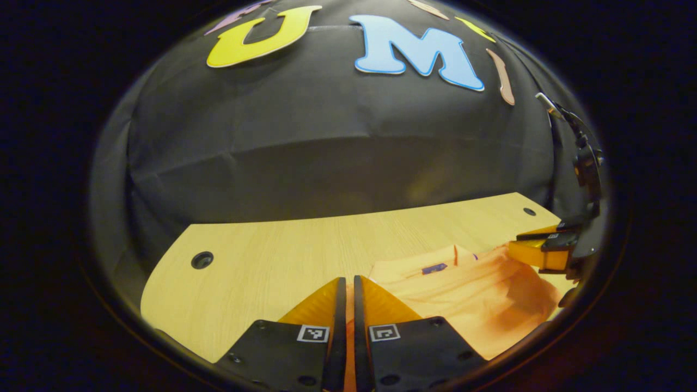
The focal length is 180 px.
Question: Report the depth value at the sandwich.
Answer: No sandwich in view, so I can't say.

Question: Where in the image can you see an orange shirt?
Answer: column 474, row 299

Question: For this image, determine the depth of the spot at pixel column 393, row 223.
Answer: About 35.9 cm.

Question: In terms of distance from the camera, does the spot at pixel column 355, row 293 exceed the spot at pixel column 462, row 229? Answer yes or no.
Answer: No.

Question: For this image, determine the depth of the wooden table at column 283, row 250.
Answer: 28.9 cm, roughly.

